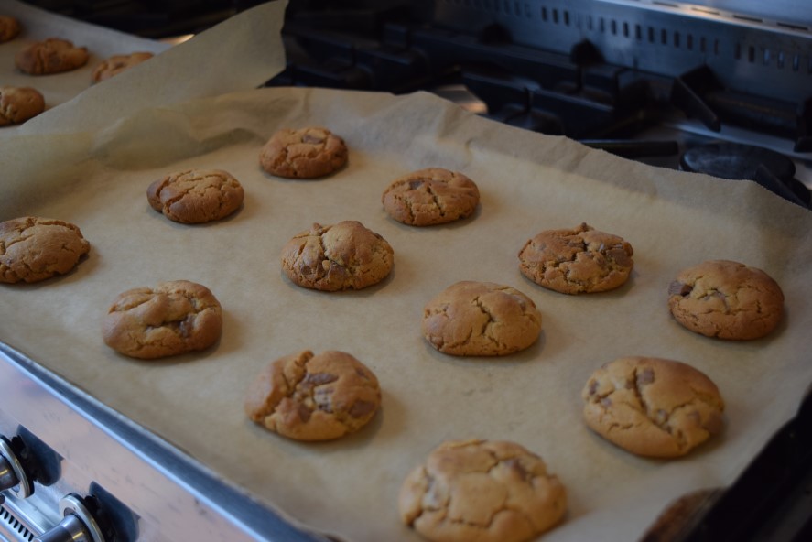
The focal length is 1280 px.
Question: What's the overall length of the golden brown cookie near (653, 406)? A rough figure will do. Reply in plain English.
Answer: Estimated 0.07 meters.

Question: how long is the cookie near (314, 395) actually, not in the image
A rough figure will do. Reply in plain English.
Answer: 0.07 meters.

